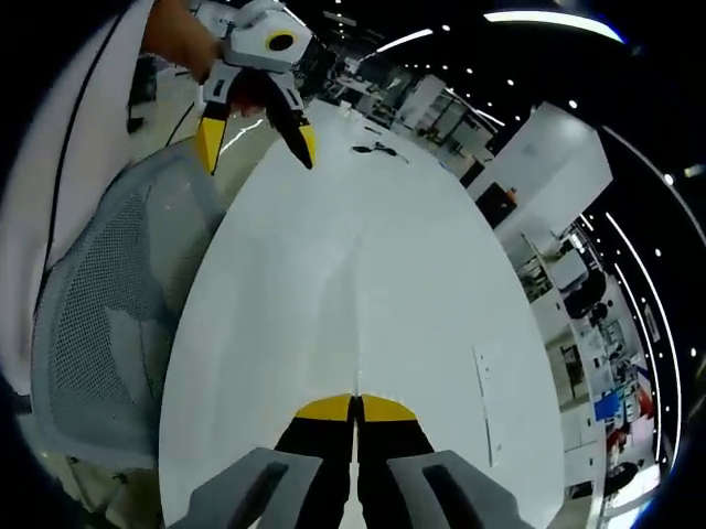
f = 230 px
Q: Which one's further back, the surface at (408, 164) or the counter at (364, 287)?
A: The surface at (408, 164), it's more distant.
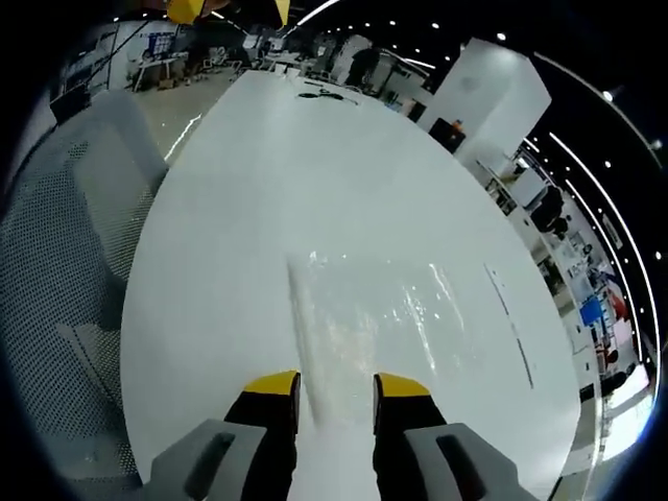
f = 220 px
Q: Which one's further back, the surface at (414, 269) or the table at (344, 188)?
A: The table at (344, 188), it's more distant.
